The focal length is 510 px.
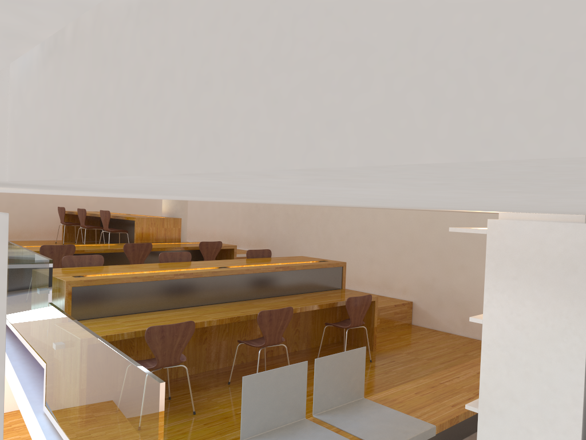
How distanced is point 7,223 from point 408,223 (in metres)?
6.80

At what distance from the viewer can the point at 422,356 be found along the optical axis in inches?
213

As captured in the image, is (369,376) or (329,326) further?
(329,326)

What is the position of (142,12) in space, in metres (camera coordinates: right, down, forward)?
(-0.07, -0.10, 0.25)

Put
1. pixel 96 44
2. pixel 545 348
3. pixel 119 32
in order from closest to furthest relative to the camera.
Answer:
pixel 119 32, pixel 96 44, pixel 545 348

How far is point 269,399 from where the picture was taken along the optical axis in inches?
106

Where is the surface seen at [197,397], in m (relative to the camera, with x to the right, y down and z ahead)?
(-0.76, 1.41, 4.02)

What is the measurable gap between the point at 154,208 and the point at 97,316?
26.0 ft

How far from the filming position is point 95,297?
399cm

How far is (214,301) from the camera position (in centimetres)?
475

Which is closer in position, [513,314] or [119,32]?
[119,32]

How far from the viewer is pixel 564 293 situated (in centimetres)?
165

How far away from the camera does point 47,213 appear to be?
33.2ft

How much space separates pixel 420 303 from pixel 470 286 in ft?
2.58

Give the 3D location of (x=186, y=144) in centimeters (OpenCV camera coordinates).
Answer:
(-5, -3, 22)

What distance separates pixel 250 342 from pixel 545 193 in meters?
4.23

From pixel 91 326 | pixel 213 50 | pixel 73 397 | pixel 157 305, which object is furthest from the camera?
pixel 157 305

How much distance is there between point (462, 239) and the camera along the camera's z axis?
6417mm

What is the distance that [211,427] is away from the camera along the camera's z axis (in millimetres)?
3504

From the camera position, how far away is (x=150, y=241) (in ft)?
25.2

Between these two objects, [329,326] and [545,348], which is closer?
[545,348]

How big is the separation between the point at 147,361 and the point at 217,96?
3823 millimetres

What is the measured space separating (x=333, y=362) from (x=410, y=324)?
416cm
